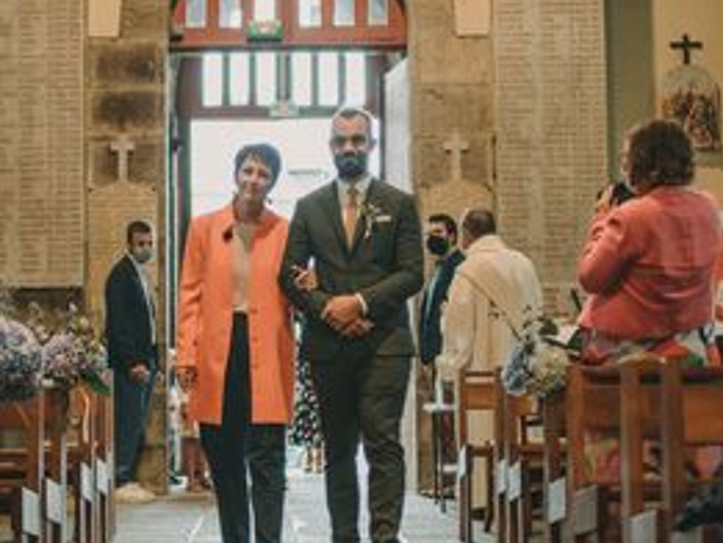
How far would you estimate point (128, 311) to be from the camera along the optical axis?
12.2 m

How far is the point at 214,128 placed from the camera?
16060mm

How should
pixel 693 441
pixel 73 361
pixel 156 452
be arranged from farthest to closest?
pixel 156 452 → pixel 73 361 → pixel 693 441

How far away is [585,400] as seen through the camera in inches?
216

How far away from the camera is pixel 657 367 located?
4.77 meters

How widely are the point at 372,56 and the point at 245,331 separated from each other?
6952mm

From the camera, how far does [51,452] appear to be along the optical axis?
6485 mm

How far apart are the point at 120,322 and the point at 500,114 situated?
2.80 m

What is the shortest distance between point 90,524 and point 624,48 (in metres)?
6.77

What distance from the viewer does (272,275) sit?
7.16 metres

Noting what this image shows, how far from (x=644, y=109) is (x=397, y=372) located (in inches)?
264

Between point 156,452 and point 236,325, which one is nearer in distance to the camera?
point 236,325

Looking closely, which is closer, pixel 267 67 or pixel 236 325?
pixel 236 325

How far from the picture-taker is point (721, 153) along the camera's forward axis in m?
13.2

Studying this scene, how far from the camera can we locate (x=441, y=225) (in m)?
12.4

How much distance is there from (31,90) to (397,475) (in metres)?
6.49

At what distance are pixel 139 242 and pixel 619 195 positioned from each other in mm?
6056

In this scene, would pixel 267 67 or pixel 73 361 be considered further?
pixel 267 67

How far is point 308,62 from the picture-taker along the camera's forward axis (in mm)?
13885

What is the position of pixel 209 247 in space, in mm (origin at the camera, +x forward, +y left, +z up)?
(7229, 560, 86)

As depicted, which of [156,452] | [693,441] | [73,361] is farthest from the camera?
[156,452]

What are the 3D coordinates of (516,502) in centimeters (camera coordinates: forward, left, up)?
(739, -57, -86)

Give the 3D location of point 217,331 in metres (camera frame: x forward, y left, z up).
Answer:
(7.17, 0.52, -0.22)
